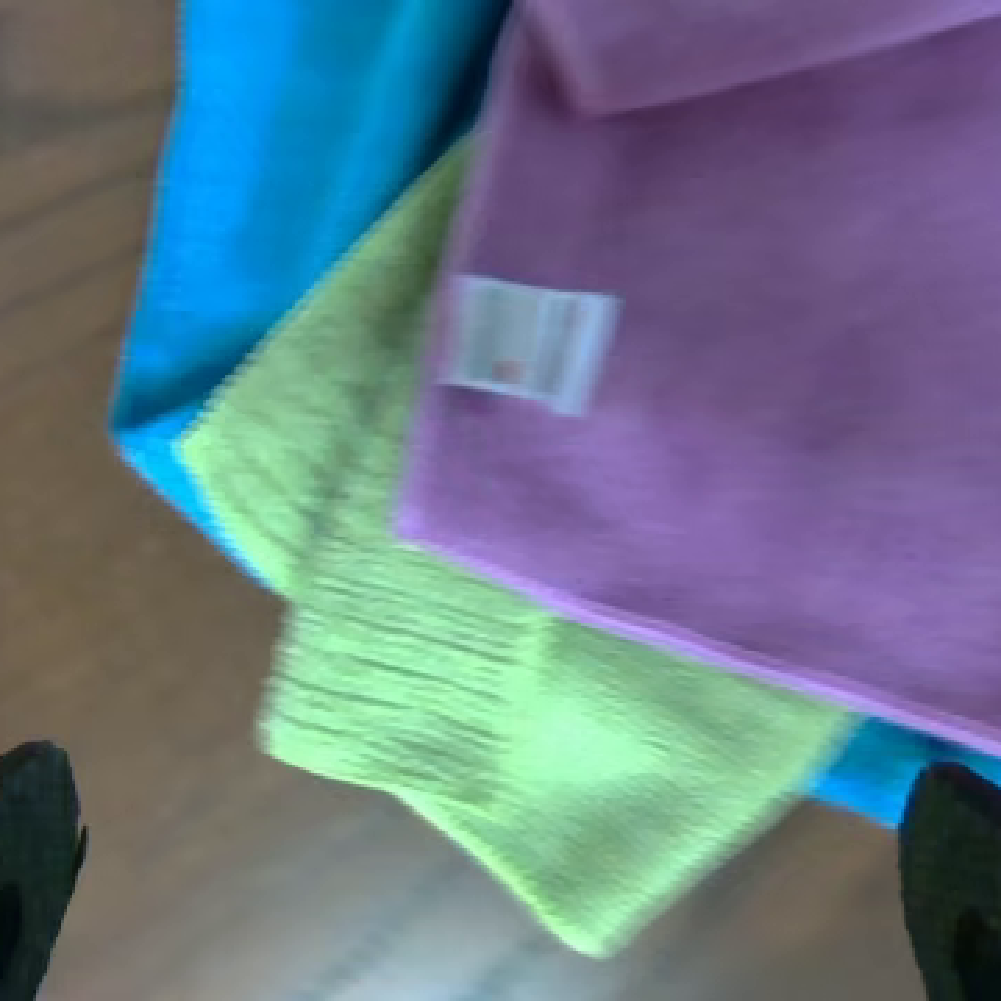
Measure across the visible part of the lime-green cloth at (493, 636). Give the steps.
True span ≈ 13.8 cm
Opposite edges: (281, 327), (672, 898)
Span in pixels = √((672 - 281)² + (898 - 327)²) = 692 px
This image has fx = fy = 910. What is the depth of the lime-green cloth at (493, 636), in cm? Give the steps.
Distance from the camera = focal length × true span / span in pixels = 910 × 13.8 / 692 = 18.1 cm
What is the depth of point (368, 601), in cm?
17.7
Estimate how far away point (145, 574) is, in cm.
21.5
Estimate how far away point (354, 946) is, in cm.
20.5
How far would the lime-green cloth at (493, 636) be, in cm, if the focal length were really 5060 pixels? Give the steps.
Distance from the camera = focal length × true span / span in pixels = 5060 × 13.8 / 692 = 100.9 cm
